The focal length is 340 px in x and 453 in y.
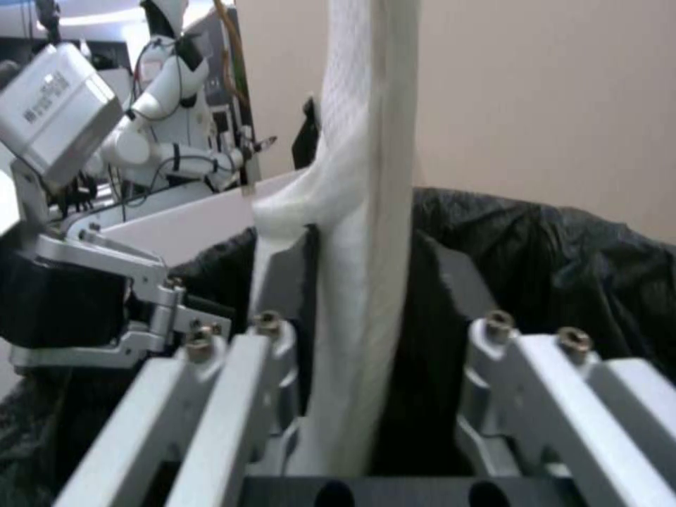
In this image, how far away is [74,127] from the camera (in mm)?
164

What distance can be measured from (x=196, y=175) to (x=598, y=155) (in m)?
1.369

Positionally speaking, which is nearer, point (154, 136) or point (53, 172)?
point (53, 172)

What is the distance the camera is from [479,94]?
1.277 meters

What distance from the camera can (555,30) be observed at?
106.7cm

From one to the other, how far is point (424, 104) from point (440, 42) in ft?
0.604

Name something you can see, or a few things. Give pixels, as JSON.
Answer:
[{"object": "slipper", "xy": [360, 141]}]

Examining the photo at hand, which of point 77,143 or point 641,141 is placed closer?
point 77,143

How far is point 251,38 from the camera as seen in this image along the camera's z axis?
214.9 cm

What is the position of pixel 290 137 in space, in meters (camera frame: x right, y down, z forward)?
(-0.294, -0.524, 2.094)

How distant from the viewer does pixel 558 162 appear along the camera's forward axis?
117.0 cm

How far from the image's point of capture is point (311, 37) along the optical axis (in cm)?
178.4

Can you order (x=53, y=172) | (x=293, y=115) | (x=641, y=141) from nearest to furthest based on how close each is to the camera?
(x=53, y=172) → (x=641, y=141) → (x=293, y=115)

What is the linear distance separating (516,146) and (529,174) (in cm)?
9.2

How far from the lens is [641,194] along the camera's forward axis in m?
1.049

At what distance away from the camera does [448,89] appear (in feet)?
4.445

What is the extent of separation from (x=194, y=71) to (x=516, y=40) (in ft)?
3.645

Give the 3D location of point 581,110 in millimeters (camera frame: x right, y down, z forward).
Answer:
(764, -335, 1083)
